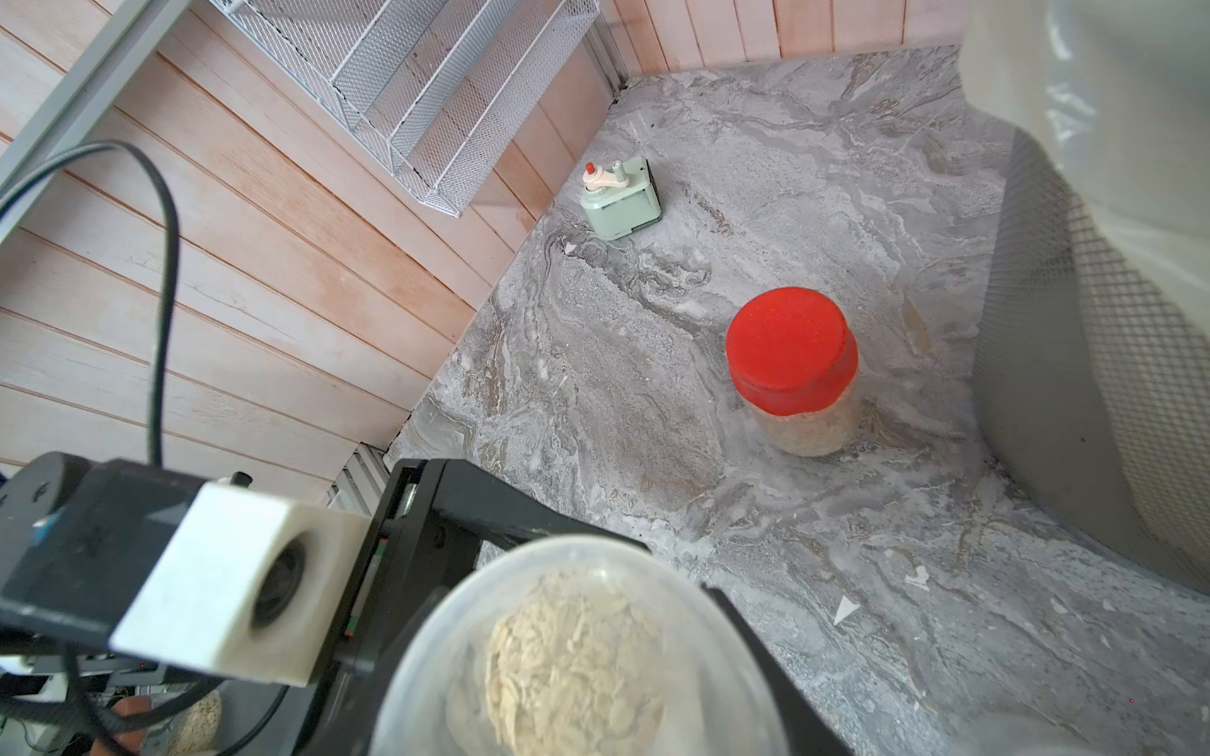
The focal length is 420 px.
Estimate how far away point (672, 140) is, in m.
0.575
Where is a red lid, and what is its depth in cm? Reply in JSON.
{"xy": [791, 344], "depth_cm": 24.2}
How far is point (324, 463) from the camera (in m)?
0.671
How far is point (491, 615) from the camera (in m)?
0.078
